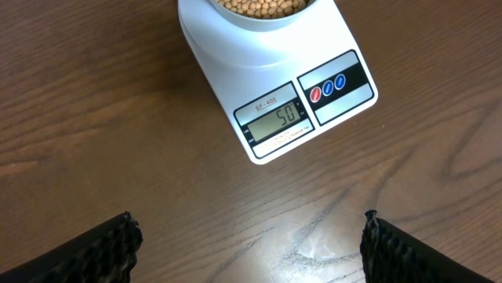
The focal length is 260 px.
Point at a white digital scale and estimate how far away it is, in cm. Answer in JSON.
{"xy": [288, 75], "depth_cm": 25.4}
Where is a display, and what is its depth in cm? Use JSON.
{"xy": [285, 115], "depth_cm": 25.7}
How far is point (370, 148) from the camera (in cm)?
27.9
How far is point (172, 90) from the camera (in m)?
0.271
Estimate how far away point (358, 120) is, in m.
0.279
